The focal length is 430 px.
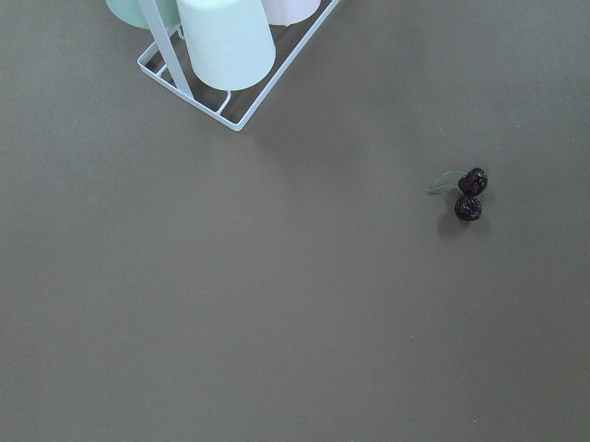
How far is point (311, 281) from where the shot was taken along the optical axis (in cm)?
41.5

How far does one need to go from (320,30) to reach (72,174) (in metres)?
0.309

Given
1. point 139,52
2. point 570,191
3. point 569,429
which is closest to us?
point 569,429

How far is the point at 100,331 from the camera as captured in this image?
40.2 cm

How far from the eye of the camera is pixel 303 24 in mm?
483

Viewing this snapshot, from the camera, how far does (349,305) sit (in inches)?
16.13

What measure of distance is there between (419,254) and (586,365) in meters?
0.183

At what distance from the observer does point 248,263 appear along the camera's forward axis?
0.418 meters

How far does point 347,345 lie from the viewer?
0.401 m

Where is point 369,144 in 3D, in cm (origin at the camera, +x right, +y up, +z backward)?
(7.7, 8.3, -45.0)

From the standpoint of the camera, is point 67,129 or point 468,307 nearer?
point 468,307

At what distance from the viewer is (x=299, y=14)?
384 mm

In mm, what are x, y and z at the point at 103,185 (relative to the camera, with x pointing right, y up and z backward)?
(-195, 39, -436)

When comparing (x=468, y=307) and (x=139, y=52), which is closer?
(x=468, y=307)

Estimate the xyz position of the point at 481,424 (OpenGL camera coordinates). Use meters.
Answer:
(0.168, -0.182, -0.385)

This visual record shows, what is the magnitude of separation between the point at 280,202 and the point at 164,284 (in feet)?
0.454

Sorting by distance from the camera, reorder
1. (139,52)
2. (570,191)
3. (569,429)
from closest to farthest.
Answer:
(569,429) < (570,191) < (139,52)

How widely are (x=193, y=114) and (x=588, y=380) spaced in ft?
1.530

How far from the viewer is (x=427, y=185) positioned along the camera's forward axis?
439 mm

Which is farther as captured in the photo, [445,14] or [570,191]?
[445,14]

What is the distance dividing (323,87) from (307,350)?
0.903 ft

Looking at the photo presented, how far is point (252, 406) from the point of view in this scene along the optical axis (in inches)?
15.25

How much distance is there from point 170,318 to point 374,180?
0.243 metres
